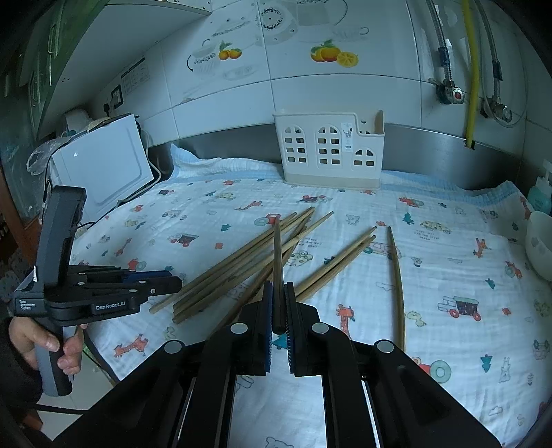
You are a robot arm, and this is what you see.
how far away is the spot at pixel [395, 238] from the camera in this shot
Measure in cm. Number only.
24.6
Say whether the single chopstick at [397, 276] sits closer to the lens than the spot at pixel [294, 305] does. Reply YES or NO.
NO.
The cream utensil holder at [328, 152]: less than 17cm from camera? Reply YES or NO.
NO.
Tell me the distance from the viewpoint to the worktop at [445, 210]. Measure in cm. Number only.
27.6
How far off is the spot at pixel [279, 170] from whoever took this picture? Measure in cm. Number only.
46.2
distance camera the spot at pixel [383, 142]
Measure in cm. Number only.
29.8
